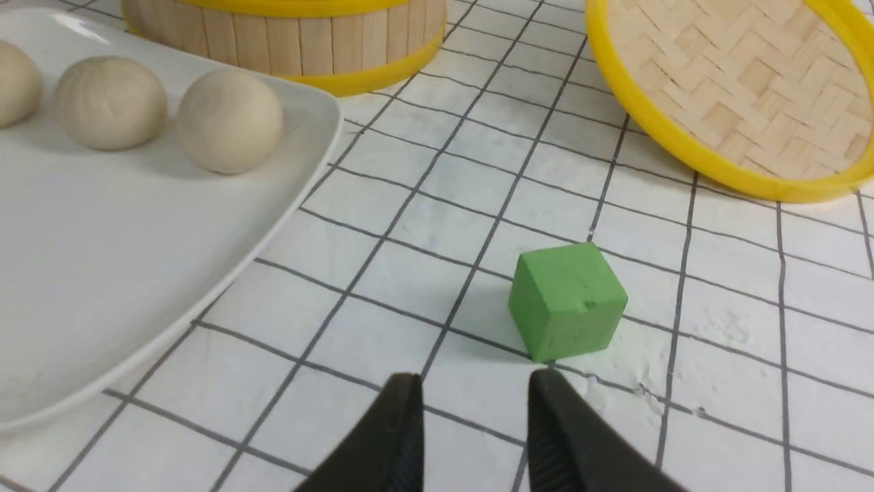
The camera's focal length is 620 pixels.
Could a parallel gripper set to 80 millimeters close around the green cube seen at x=569, y=298? (yes/no)
Yes
I want to know how far the steamer basket seen at x=739, y=76 is from the camera. Tell me briefly.
The depth is 408 millimeters.
what is distance of the large glossy white plate seen at x=134, y=231 to the camera
Tell me briefly.
Its depth is about 287 millimeters.
Can you tell how far the green cube seen at x=569, y=298 is from the camera? Tell me briefly.
Estimated at 242 millimeters.
